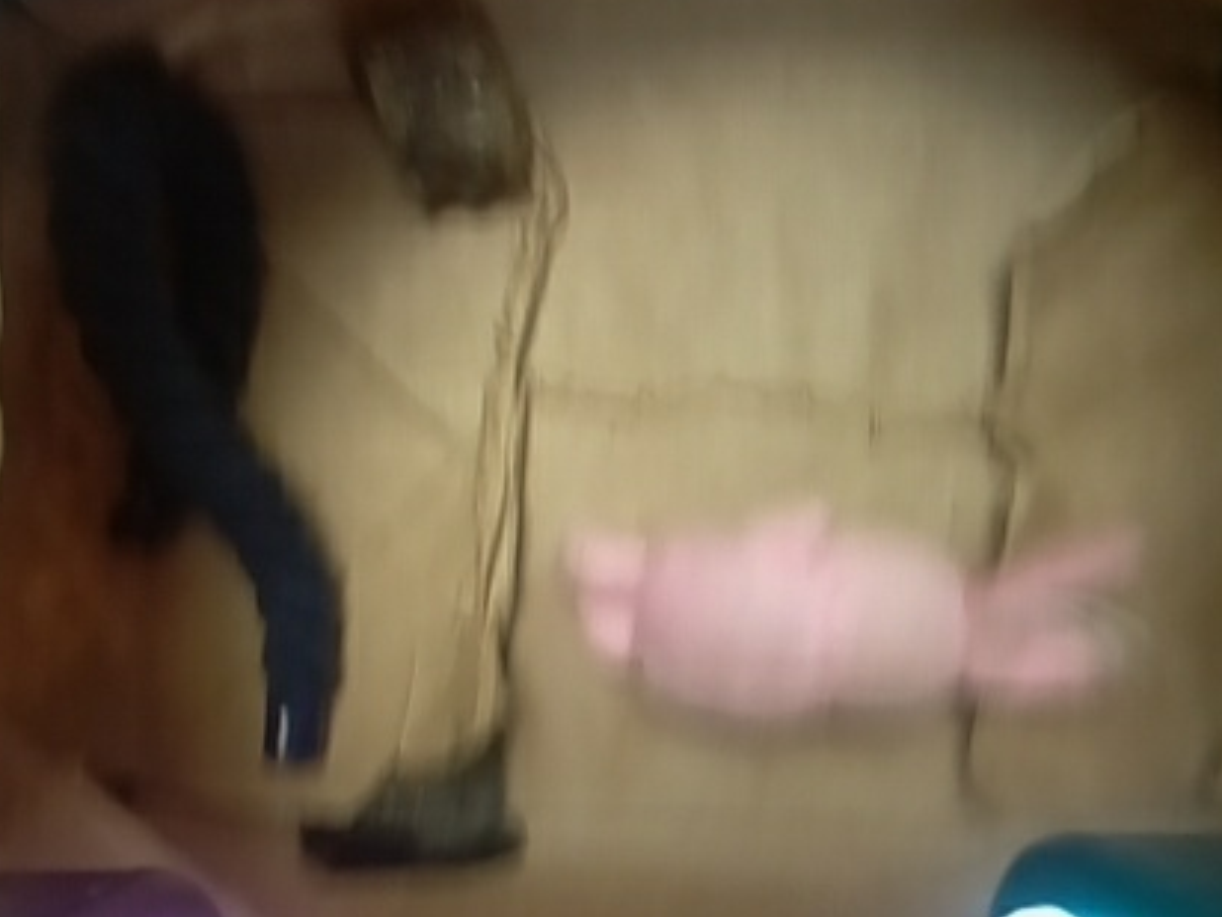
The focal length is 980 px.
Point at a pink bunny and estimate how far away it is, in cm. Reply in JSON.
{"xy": [781, 618], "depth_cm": 17.9}
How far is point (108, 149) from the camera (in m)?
0.173
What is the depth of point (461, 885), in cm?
22.1
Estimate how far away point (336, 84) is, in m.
0.212
